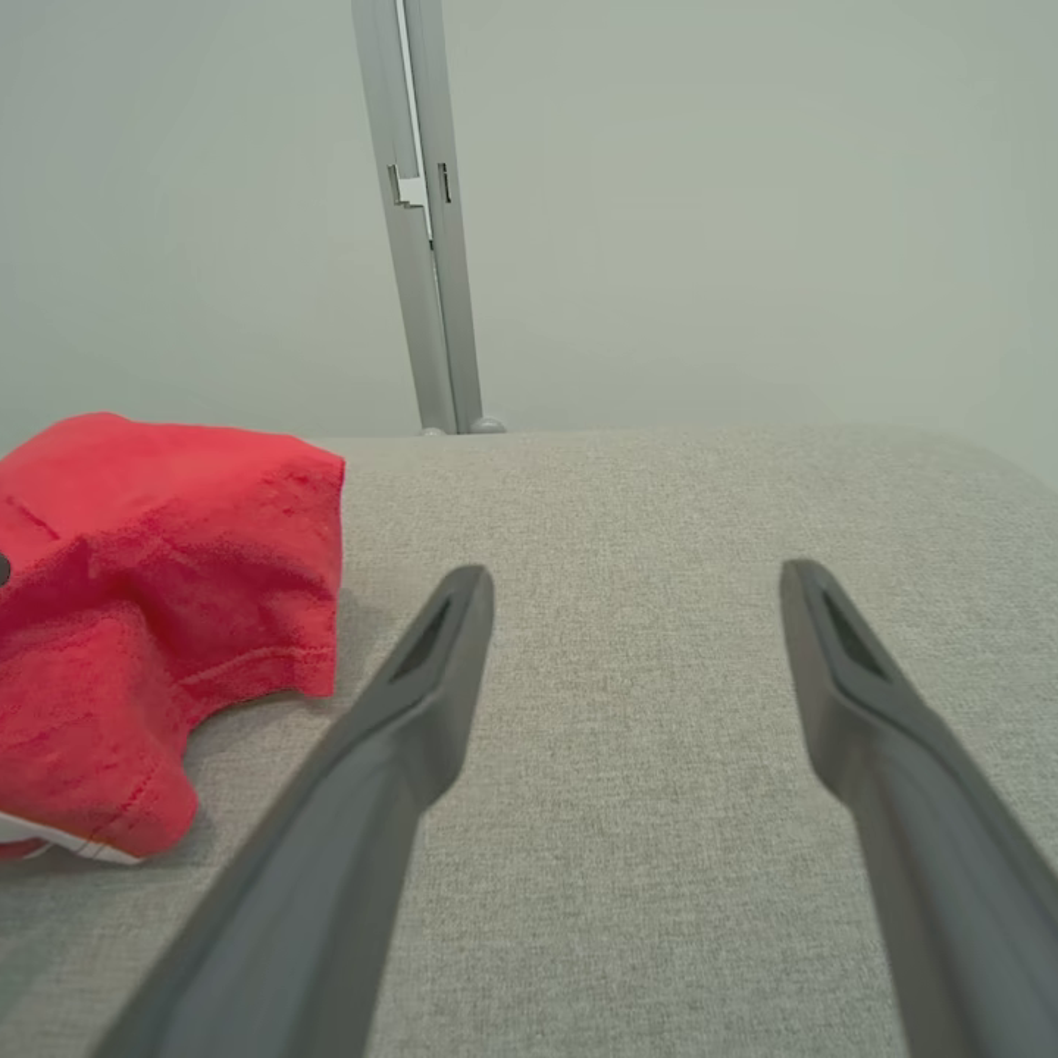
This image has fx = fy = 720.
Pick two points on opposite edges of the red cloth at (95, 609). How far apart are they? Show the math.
Actual size: about 13.4 cm
Endpoints: (10, 816), (171, 426)
Apparent size = sqrt((171 - 10)^2 + (816 - 426)^2) = 422 px
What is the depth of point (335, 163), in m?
0.638
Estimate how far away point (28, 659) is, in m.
0.189
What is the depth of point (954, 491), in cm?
40.5
